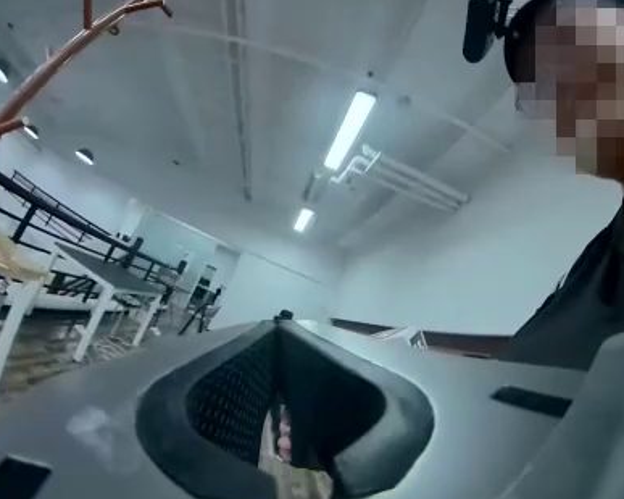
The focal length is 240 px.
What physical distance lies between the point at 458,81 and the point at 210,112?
3352 millimetres

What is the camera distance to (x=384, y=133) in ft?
8.356

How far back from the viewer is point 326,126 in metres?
2.915

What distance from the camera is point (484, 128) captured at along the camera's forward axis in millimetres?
1976

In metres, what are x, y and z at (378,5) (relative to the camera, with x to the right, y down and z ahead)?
(0.634, -1.903, 1.376)

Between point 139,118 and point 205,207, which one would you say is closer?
point 139,118

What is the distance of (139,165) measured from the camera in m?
5.036

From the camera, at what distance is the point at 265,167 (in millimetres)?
4323

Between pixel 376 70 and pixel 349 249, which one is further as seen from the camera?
pixel 349 249

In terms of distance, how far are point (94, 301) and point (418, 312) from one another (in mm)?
4069

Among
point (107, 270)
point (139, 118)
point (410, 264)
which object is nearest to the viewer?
point (107, 270)

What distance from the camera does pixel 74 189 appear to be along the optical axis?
14.435 feet

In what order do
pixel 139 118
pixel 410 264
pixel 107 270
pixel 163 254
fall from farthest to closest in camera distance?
pixel 163 254 > pixel 139 118 > pixel 410 264 > pixel 107 270

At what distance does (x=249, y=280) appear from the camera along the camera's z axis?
224.35 inches

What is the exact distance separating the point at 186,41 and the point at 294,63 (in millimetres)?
1417

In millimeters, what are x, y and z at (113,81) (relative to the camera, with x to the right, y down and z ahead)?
(-3577, -2979, 2848)

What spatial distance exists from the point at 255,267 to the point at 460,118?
4.952 m

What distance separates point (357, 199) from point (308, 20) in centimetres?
278.2

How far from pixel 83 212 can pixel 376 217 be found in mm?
6821

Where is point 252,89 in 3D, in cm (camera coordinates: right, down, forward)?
(-71.7, -203.3, 261.3)

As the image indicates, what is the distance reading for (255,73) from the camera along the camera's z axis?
2351mm

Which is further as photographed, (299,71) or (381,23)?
(299,71)

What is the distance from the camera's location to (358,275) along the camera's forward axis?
197.90 inches
